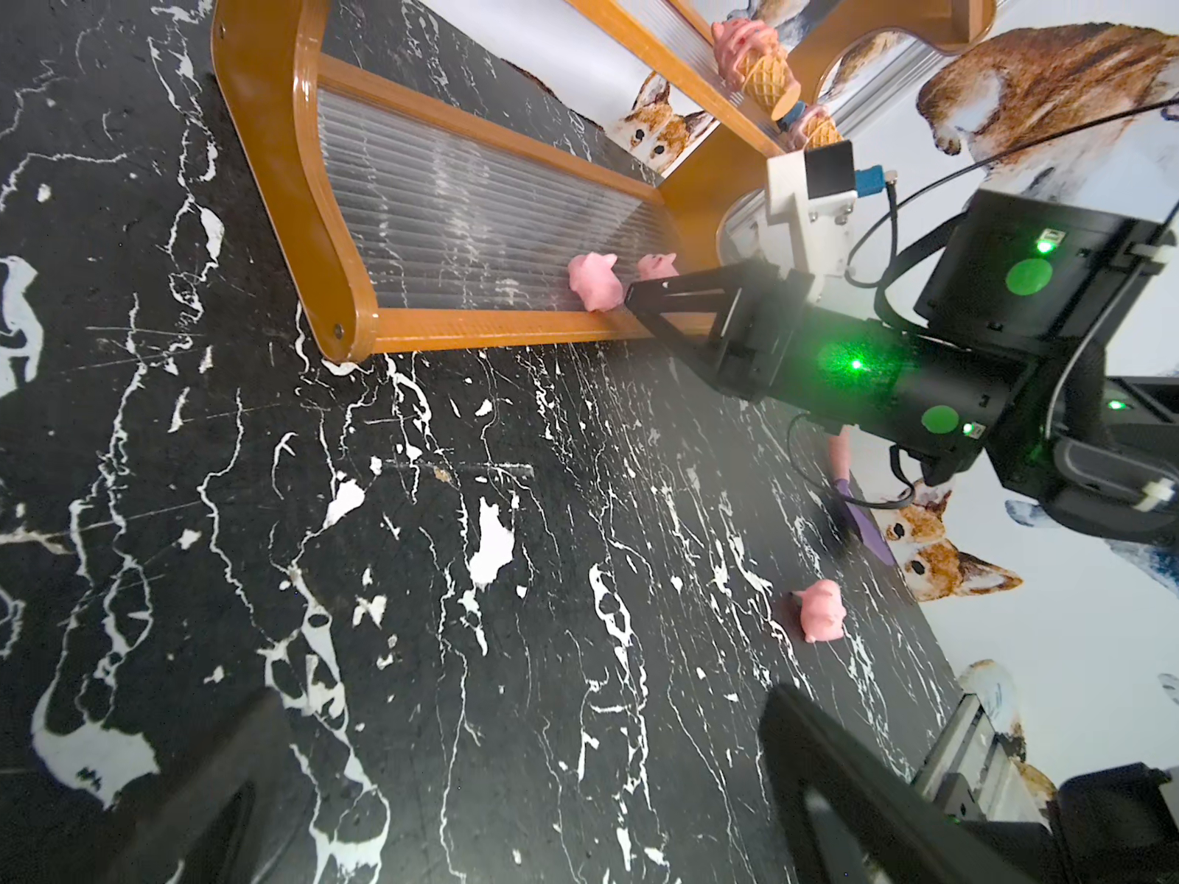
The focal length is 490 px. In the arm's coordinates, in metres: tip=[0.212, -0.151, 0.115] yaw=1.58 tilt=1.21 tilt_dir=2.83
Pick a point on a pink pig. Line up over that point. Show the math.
Pink pig: pixel (825, 612)
Going straight down, the gripper lands at: (323, 754)
Gap right in the picture: about 0.369 m
Gap up in the picture: about 0.105 m
Picture right, in the arm's axes = (cos(yaw), sin(yaw)) = (cos(1.58), sin(1.58)) = (-0.009, 1.000)
Picture up, in the arm's axes = (-sin(yaw), cos(yaw)) = (-1.000, -0.009)
Move = gap right * picture right + gap up * picture up = 0.369 * (-0.009, 1.000) + 0.105 * (-1.000, -0.009) = (-0.108, 0.368) m
New position = tip + move = (0.212, -0.151) + (-0.108, 0.368) = (0.104, 0.217) m
Length of the move = sqrt((-0.108)^2 + 0.368^2) = 0.384 m
Lined up to begin with (within 0.02 m)? 0.384 >= 0.02, so no
